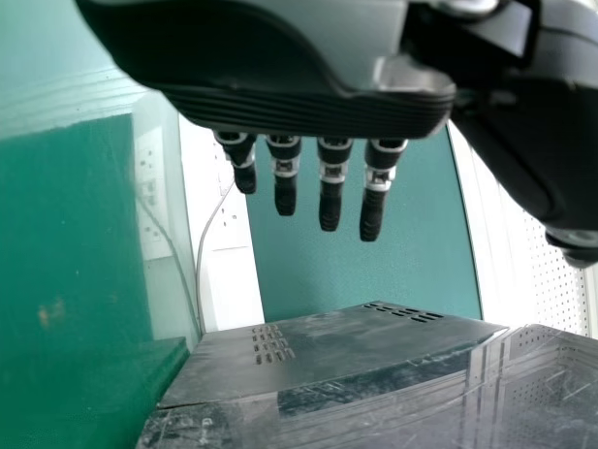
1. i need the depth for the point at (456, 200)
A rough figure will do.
approx. 69 centimeters
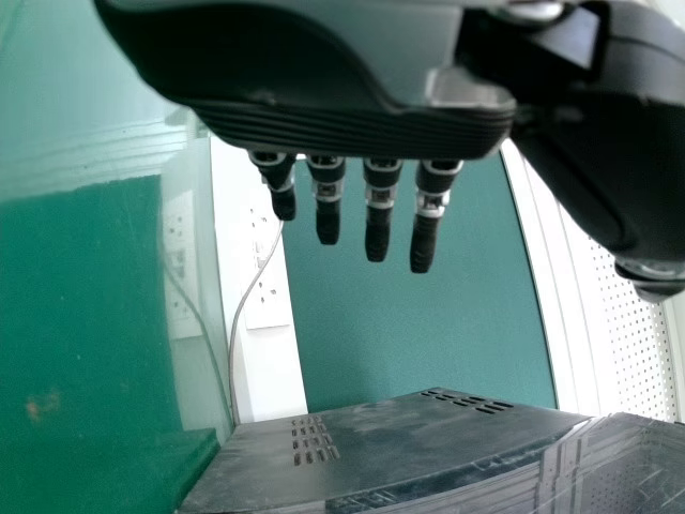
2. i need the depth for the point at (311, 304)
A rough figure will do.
approx. 57 centimeters
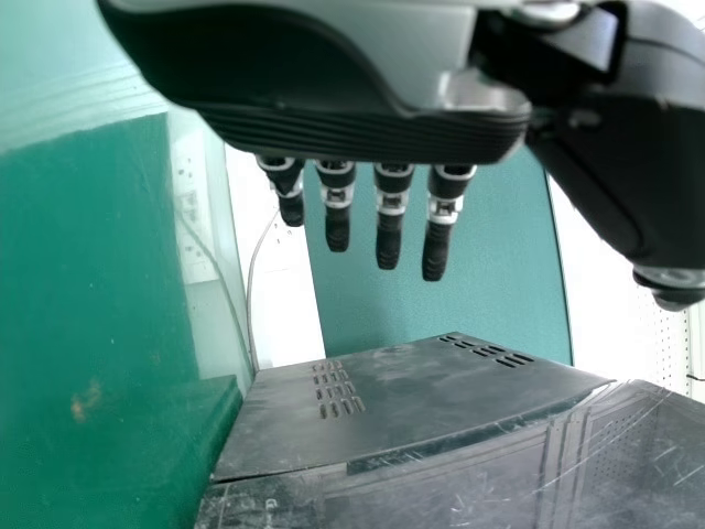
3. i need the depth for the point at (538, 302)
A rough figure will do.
approx. 68 centimeters
